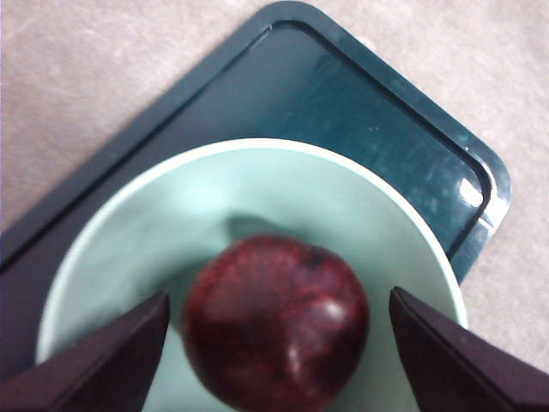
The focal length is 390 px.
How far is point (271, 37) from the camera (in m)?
0.207
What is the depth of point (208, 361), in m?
0.112
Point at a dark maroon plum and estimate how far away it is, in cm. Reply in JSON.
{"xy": [274, 322], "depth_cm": 10.8}
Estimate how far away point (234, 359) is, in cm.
10.8
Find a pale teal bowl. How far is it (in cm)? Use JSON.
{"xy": [153, 231], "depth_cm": 13.8}
